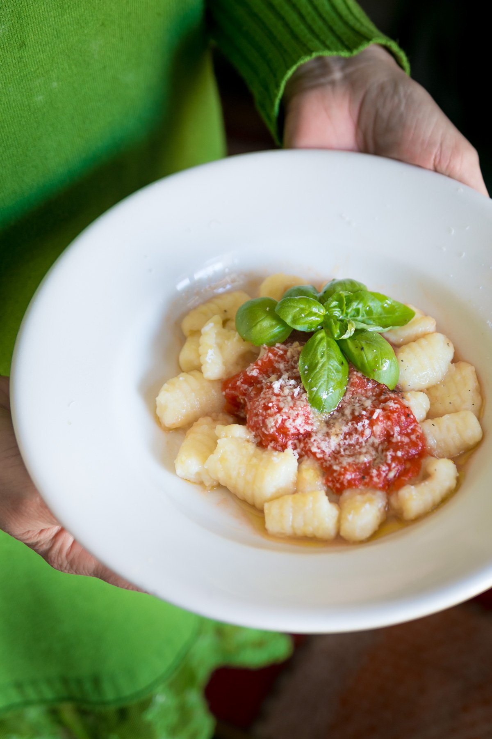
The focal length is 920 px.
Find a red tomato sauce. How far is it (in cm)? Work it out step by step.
Position in the image: (335, 435)
Edge pixels: (227, 379), (420, 463)
Size in pixels = √((420 − 227)² + (463 − 379)²) = 210 px
Real size ≈ 9.5 cm
Depth = focal length × real size ÷ size in pixels = 920 × 9.5 ÷ 210 = 41.6 cm
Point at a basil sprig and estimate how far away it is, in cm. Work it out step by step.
Position in the image: (332, 335)
Edge pixels: (236, 315), (391, 347)
Size in pixels = √((391 − 236)² + (347 − 315)²) = 158 px
Real size ≈ 7.2 cm
Depth = focal length × real size ÷ size in pixels = 920 × 7.2 ÷ 158 = 41.9 cm
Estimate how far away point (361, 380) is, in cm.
42.4
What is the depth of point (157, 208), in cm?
45.7
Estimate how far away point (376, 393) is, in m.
0.424
